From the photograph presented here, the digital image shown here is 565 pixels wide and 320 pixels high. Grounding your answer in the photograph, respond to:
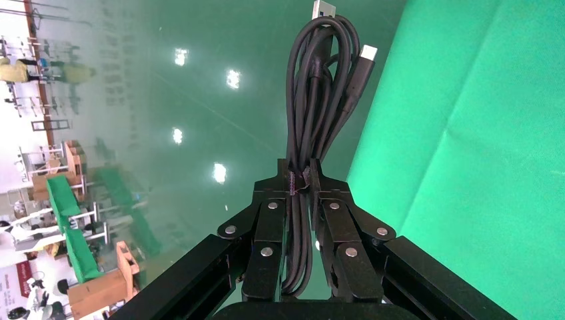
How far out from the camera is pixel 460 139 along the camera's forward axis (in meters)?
0.376

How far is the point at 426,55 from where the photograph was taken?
1.265 ft

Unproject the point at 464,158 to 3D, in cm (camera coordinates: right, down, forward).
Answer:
(23.7, -0.7, 37.7)

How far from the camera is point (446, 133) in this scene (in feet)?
1.268

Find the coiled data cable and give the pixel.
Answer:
(318, 94)

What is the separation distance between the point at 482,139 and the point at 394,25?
0.194 meters

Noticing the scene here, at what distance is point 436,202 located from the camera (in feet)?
1.335

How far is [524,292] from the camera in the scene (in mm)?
347

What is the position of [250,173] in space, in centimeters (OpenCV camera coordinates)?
(-8.0, 2.3, 71.2)

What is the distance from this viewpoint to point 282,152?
0.624 metres

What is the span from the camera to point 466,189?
0.379m

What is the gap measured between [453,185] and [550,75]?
159 mm

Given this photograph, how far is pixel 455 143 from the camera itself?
1.250 feet

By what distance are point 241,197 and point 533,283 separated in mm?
589

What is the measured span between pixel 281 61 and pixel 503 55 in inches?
14.13
